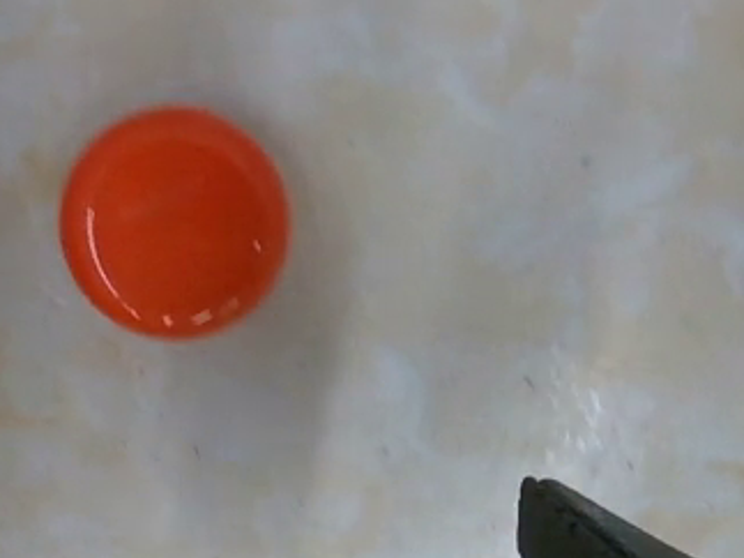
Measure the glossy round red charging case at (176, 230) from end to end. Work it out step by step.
Physical span ≈ 4.8 cm
Opposite edges: (176, 107), (176, 337)
Apparent span = 337 − 107 = 230 px
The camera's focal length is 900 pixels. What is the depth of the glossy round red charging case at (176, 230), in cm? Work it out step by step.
Distance = focal length × physical span ÷ apparent span = 900 × 4.8 ÷ 230 = 18.8 cm
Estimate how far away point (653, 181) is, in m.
0.205
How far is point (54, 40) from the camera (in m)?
0.199
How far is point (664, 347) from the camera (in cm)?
21.2
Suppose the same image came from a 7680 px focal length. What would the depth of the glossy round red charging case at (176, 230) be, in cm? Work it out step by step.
Distance = focal length × physical span ÷ apparent span = 7680 × 4.8 ÷ 230 = 160.3 cm
